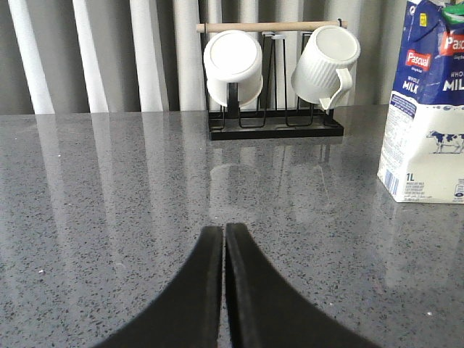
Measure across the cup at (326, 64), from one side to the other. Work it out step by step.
Physical size ~ 8.5 cm
Edge pixels: (302, 53), (351, 76)
Size in pixels = sqrt((351 - 302)**2 + (76 - 53)**2) = 54 px
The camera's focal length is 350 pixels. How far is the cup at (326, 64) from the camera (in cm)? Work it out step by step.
Distance from the camera = focal length * physical size / size in pixels = 350 * 8.5 / 54 = 55.1 cm
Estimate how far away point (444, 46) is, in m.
0.32
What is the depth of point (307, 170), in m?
0.47
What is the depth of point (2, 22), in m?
0.71
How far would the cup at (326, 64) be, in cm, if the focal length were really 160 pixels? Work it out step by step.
Distance from the camera = focal length * physical size / size in pixels = 160 * 8.5 / 54 = 25.2 cm
